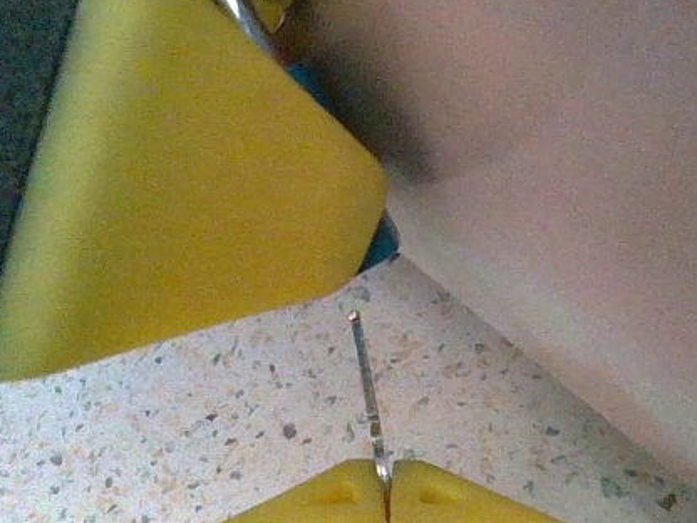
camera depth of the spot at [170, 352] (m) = 0.180
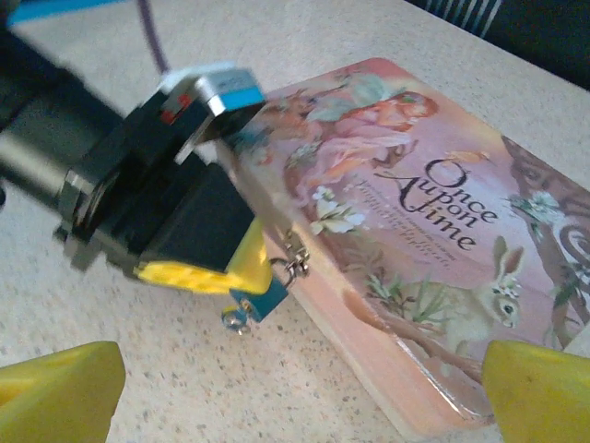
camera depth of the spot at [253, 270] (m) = 0.184
